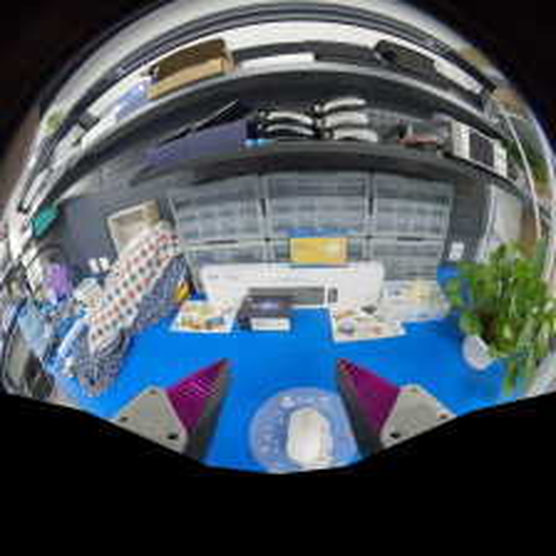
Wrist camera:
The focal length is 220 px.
the spot at pixel 222,418/the spot at pixel 232,212 farther from lens	spot at pixel 232,212
measured depth of the spot at pixel 452,309 (metres)	0.541
farther target (the spot at pixel 276,167, the spot at pixel 112,390)	spot at pixel 276,167
the spot at pixel 276,167 to the spot at pixel 413,395 straight line (metres)	0.694
the spot at pixel 413,395 range from camera (metres)	0.082
camera-to-spot at pixel 167,127 distance (metres)	0.568
range the spot at pixel 222,418 to the spot at pixel 452,309 (metres)	0.745
line length the spot at pixel 167,127 to the spot at pixel 232,212 (metres)	0.457
